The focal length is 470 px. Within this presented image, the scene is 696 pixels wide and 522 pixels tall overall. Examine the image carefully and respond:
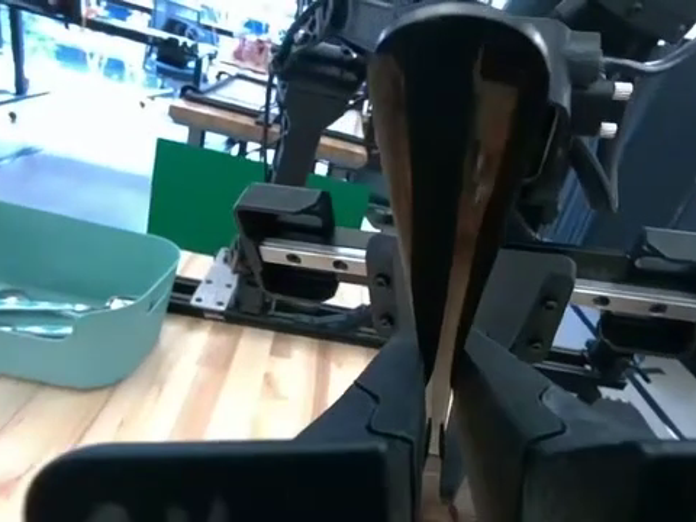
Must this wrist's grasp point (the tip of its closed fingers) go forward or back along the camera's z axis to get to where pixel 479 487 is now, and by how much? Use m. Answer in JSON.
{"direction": "back", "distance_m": 0.022}

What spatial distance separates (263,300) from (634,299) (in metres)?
0.600

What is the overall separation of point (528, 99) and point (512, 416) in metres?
0.046

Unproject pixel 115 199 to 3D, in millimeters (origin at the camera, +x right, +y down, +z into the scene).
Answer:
(-1383, -368, 2958)

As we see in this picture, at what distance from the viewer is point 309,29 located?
0.445 meters

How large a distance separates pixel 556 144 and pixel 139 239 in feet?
1.919

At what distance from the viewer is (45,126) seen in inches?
147.37

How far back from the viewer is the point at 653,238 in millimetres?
152

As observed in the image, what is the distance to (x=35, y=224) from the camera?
634 mm

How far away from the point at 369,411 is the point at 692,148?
3210 mm

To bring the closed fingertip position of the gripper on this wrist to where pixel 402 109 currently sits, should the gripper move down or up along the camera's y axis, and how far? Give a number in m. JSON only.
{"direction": "up", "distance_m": 0.041}

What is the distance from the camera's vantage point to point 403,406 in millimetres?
67

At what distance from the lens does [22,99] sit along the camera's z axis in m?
4.023

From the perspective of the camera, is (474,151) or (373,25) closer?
(474,151)

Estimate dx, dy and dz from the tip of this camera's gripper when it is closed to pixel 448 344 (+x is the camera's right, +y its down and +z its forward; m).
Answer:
(-0.002, -0.004, -0.018)

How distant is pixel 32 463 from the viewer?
455 millimetres

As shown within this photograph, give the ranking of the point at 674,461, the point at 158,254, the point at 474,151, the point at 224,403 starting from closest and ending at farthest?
the point at 674,461, the point at 474,151, the point at 224,403, the point at 158,254

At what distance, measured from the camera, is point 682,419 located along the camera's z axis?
2183mm

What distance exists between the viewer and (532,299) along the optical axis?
151 mm

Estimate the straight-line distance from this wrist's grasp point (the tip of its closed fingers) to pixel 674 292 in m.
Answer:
0.109

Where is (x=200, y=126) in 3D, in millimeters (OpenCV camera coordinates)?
(-564, -520, 1889)

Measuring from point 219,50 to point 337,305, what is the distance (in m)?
3.713

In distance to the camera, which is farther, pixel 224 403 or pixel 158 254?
pixel 158 254

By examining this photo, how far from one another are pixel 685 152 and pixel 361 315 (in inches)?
108.98

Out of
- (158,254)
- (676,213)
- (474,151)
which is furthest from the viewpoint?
(676,213)

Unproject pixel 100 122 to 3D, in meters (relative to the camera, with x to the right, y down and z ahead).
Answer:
(-2.049, -1.156, 4.134)
